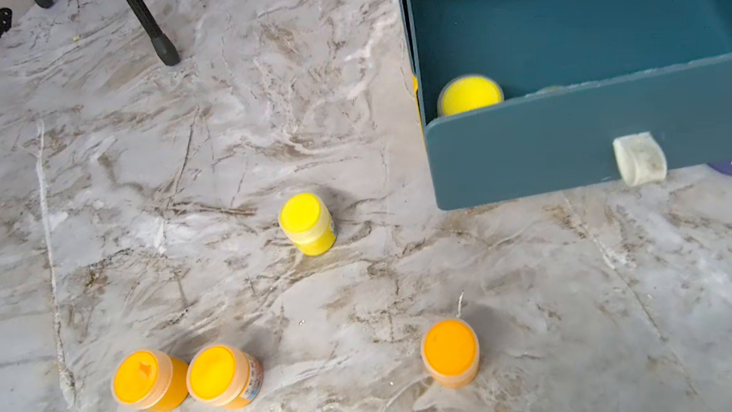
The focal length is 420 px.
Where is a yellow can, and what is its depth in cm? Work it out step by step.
Pixel: (306, 223)
Edges: (289, 238), (328, 210)
Span in pixels = √((328 - 289)² + (238 - 210)²) = 48 px
True span ≈ 3.2 cm
Distance = focal length · true span / span in pixels = 420 · 3.2 / 48 = 28.0 cm
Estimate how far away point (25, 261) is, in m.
0.35
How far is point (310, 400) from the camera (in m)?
0.27
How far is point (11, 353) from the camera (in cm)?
31.9
